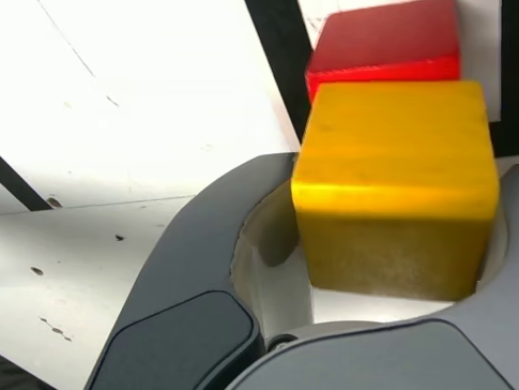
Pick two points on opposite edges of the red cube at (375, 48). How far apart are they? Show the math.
Actual span ≈ 3.9 cm
Edge pixels: (311, 57), (457, 37)
Span in pixels = sqrt((457 - 311)^2 + (57 - 37)^2) = 147 px
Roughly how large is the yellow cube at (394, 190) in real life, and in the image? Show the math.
Actual span ≈ 5.2 cm
Edge pixels: (394, 83), (394, 295)
Span in pixels = 295 - 83 = 212 px
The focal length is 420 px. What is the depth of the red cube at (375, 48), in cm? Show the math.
Distance = focal length * actual span / span in pixels = 420 * 3.9 / 147 = 11.1 cm
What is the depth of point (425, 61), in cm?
10.3
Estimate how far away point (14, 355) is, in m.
0.496
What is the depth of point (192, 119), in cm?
18.2
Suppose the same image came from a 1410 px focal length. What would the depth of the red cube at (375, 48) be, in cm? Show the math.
Distance = focal length * actual span / span in pixels = 1410 * 3.9 / 147 = 37.4 cm
